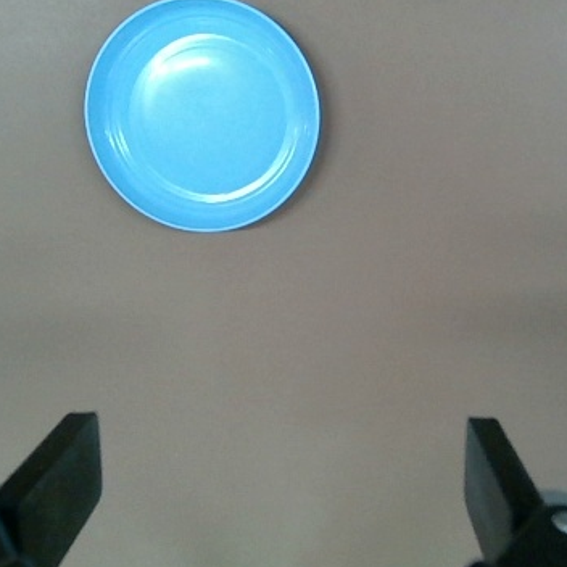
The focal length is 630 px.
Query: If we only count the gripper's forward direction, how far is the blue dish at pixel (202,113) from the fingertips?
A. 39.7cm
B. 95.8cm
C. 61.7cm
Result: A
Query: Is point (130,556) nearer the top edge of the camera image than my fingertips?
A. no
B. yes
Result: A
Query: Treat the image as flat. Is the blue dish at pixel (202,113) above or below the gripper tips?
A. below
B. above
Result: B
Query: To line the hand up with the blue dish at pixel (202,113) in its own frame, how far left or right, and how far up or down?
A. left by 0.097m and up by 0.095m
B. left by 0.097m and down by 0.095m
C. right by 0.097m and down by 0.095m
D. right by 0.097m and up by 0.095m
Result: A
